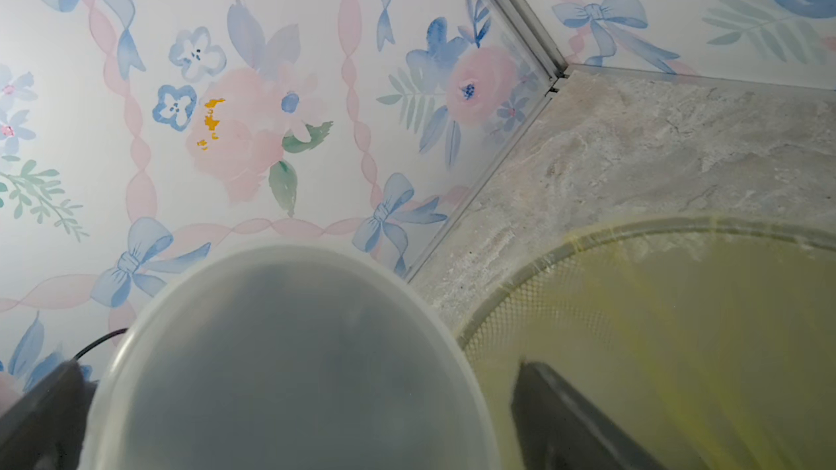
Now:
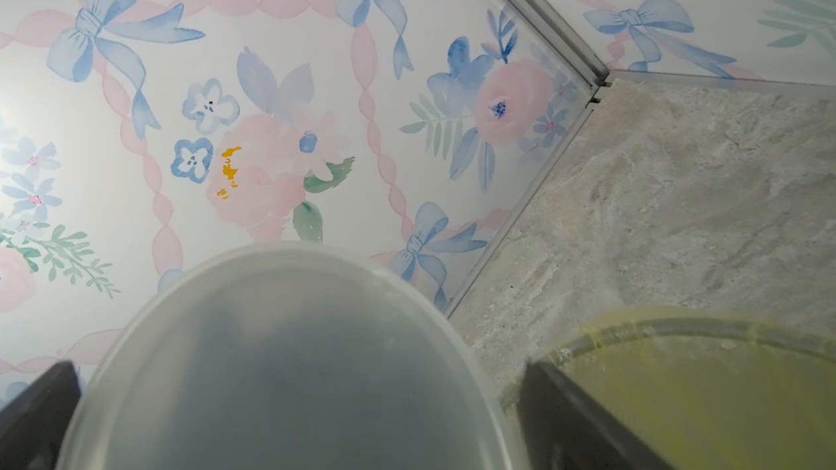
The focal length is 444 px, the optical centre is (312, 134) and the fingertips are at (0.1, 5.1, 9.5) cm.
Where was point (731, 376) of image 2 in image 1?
[692, 261]
